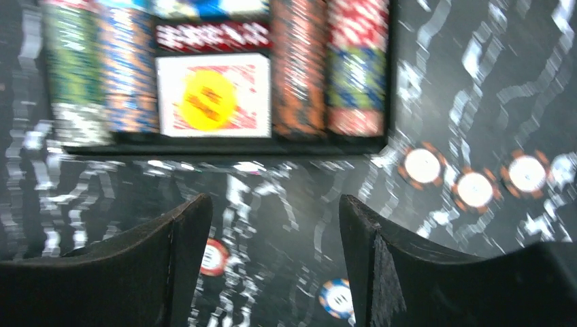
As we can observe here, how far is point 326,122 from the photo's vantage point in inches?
9.05

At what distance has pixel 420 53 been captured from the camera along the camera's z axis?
25.1cm

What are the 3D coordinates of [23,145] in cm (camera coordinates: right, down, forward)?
(-27.8, -2.2, 30.6)

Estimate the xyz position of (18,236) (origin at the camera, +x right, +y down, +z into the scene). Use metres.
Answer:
(-0.301, 0.078, 0.325)

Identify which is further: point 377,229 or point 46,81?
point 46,81

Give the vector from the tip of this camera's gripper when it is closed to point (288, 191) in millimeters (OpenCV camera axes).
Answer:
(7, 6, 134)

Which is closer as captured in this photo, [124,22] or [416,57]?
[124,22]

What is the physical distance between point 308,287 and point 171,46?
0.26m

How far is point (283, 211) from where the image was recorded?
287 mm

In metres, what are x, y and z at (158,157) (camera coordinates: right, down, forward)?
(-0.109, -0.008, 0.246)

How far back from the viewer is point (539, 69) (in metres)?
0.24

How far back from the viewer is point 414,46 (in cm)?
25.0

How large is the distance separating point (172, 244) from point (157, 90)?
0.19m

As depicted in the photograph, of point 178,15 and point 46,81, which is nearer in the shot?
point 178,15

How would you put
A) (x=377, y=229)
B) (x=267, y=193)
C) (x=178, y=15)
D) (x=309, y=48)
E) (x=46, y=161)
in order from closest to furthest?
(x=377, y=229) < (x=309, y=48) < (x=178, y=15) < (x=267, y=193) < (x=46, y=161)

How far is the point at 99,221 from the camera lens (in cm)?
31.1

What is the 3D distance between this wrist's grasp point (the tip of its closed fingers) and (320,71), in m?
0.12

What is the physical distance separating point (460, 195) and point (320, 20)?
19.3 centimetres

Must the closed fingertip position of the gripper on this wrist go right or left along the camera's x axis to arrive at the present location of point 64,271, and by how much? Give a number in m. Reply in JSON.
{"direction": "left", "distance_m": 0.032}

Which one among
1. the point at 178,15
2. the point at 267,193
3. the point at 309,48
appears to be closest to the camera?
the point at 309,48

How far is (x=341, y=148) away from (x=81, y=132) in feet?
0.70

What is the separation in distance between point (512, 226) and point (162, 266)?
299mm

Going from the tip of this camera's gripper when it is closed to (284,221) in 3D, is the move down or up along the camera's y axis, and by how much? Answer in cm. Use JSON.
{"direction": "down", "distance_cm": 3.5}

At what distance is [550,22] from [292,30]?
0.21 meters

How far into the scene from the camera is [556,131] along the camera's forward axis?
0.816 ft

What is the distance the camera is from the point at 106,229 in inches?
12.26

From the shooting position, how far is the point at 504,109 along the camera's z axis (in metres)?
0.25
